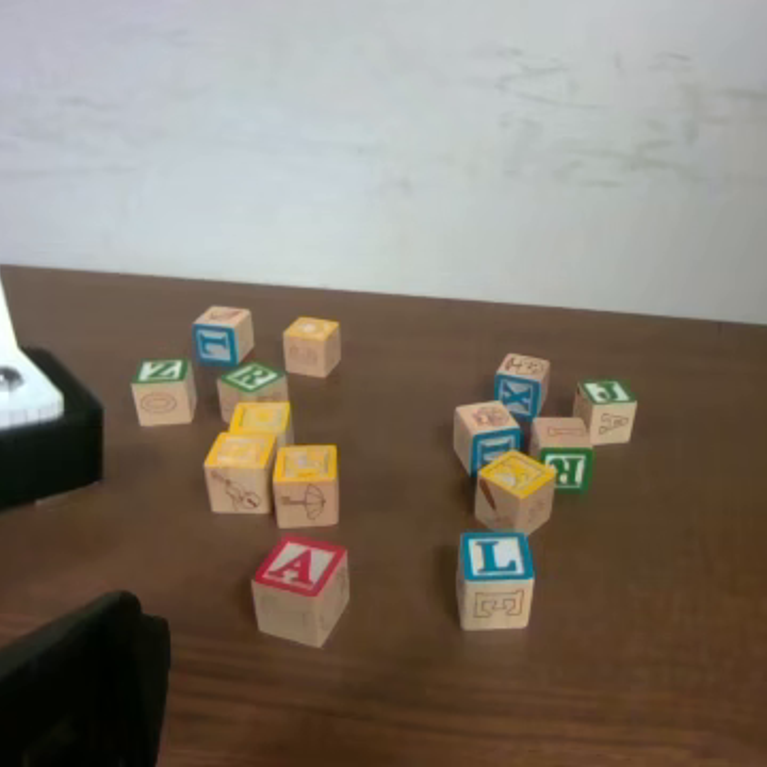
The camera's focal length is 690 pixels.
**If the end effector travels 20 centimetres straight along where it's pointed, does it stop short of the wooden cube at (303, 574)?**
No

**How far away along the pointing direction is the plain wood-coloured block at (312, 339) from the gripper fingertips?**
37.5 centimetres.

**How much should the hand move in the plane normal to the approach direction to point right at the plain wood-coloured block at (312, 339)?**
Move 12.5 centimetres left and 10.1 centimetres down.

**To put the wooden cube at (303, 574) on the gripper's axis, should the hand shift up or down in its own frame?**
Shift down.

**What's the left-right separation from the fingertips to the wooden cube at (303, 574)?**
Close to 7.7 centimetres left.

